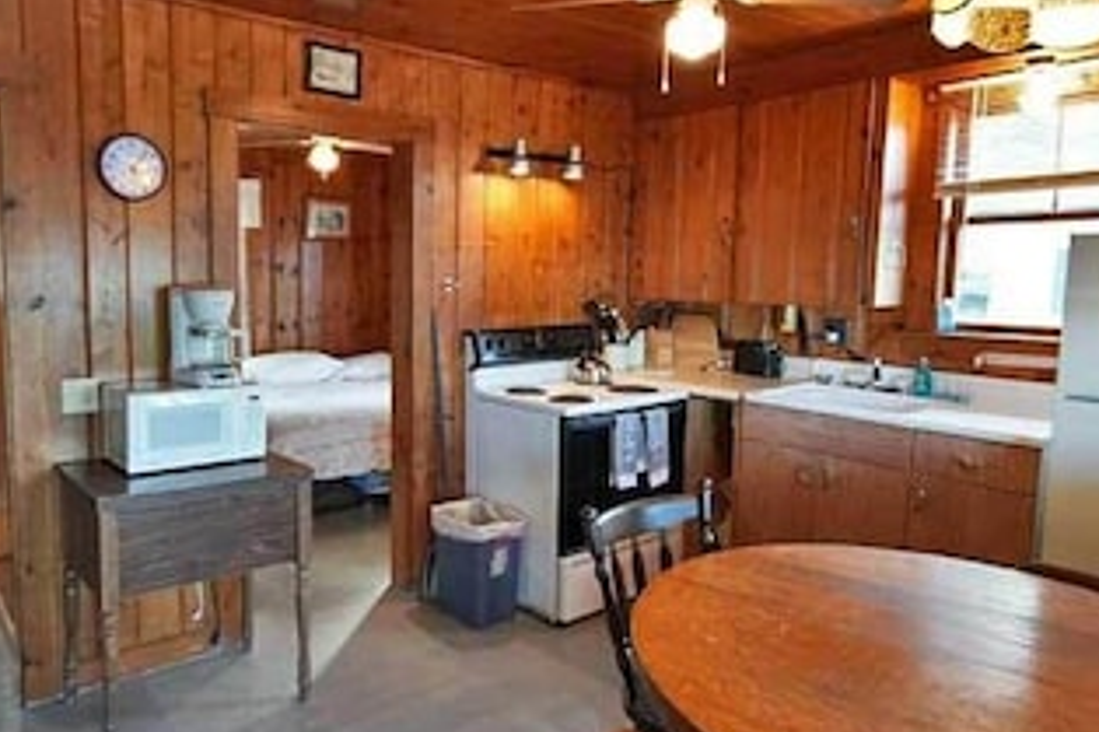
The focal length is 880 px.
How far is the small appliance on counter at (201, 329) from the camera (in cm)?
302.9
